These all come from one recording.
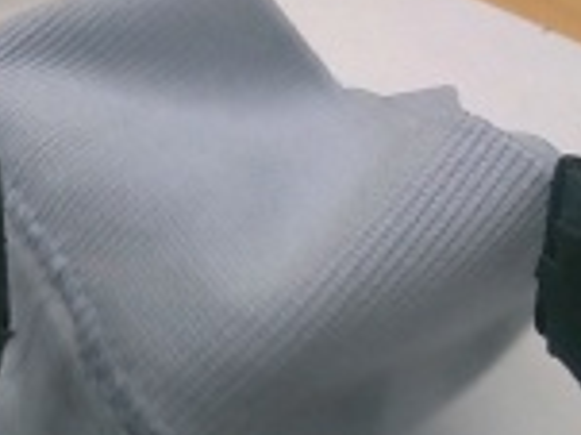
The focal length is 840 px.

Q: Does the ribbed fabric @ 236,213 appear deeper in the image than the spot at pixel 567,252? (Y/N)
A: Y
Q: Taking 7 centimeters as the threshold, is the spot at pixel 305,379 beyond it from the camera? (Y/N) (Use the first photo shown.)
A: Y
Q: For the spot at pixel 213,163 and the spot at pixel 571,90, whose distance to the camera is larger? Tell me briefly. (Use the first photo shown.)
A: The more distant is the spot at pixel 571,90.
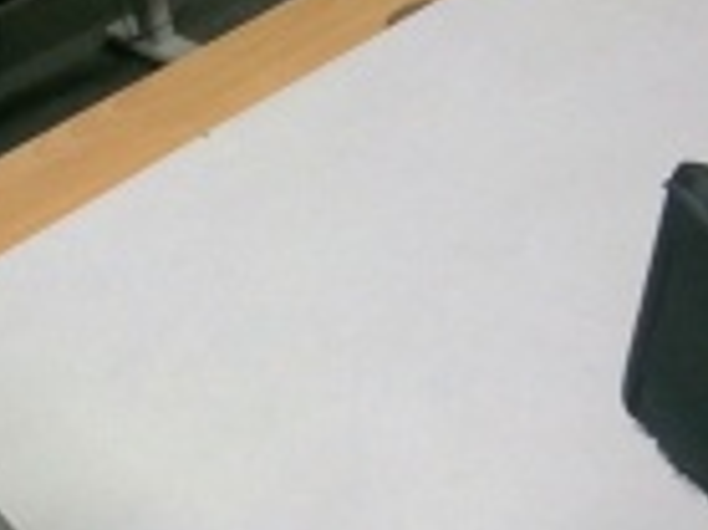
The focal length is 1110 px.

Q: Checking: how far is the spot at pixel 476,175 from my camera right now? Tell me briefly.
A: 40.8 centimeters or so.
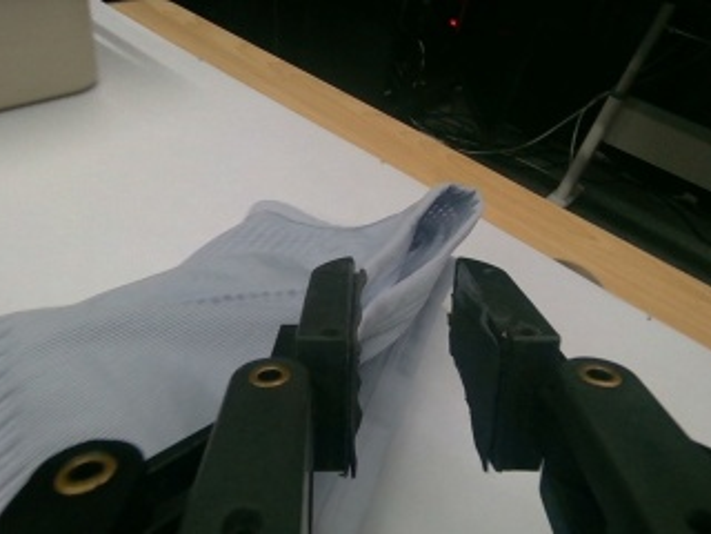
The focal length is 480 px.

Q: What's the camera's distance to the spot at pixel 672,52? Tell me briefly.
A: That's 128.1 centimeters.
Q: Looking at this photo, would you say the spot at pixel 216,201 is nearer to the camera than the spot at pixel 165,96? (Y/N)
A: Y
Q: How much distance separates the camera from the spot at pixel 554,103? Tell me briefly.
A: Close to 155.2 centimeters.
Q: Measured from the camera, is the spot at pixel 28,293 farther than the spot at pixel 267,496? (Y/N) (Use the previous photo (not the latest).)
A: Y
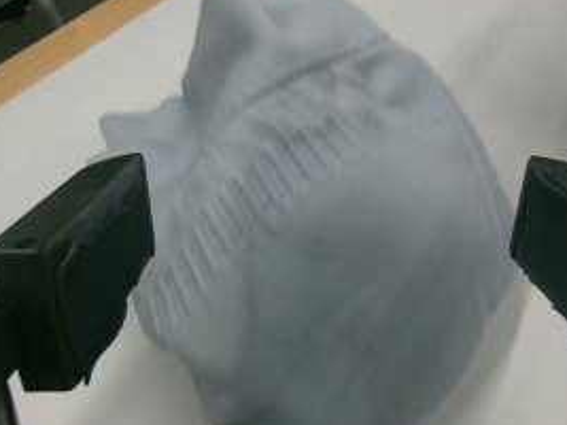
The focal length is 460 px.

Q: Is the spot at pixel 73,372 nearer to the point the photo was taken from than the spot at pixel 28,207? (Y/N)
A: Y
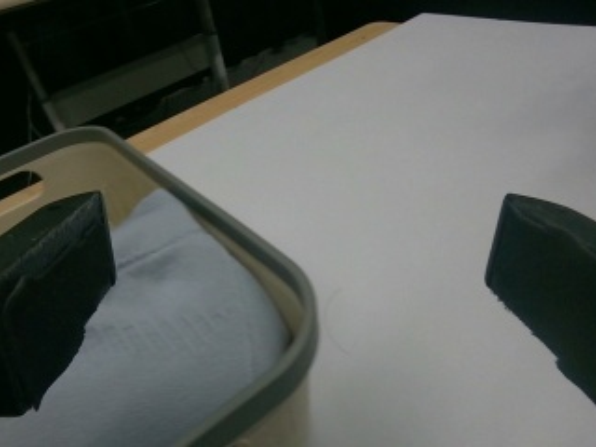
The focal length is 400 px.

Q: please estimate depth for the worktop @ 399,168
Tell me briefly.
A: Close to 35.9 centimeters.
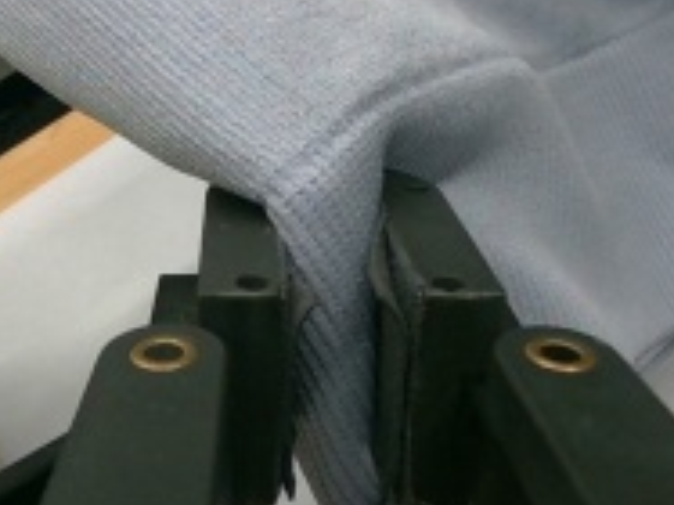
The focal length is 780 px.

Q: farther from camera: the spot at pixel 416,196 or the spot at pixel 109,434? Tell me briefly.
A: The spot at pixel 416,196.
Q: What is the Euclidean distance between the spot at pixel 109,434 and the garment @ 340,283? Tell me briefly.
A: Just about 4.4 centimeters.
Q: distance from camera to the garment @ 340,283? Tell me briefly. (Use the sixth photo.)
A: Around 10.0 centimeters.
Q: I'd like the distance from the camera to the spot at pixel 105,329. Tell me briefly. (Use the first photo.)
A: It's roughly 11.3 centimeters from the lens.
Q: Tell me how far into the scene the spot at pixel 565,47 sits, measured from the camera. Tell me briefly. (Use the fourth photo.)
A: The depth is 30.3 centimeters.
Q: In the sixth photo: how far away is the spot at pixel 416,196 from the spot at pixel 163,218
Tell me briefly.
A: About 25.4 centimeters, straight-line.
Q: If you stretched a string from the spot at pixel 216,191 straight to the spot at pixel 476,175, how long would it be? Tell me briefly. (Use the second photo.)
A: I'd say 9.2 centimeters.
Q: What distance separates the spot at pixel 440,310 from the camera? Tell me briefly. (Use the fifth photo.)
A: About 24.6 centimeters from the camera.
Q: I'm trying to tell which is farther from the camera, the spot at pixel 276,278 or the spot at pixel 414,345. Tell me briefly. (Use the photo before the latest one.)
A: The spot at pixel 414,345 is further away.
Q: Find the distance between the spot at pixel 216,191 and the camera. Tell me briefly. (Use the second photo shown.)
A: About 41.8 centimeters from the camera.
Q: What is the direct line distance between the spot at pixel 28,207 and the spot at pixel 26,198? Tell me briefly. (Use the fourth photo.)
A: ~0.7 centimeters
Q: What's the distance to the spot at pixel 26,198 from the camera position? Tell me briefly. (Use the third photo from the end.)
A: I'd say 27.0 centimeters.
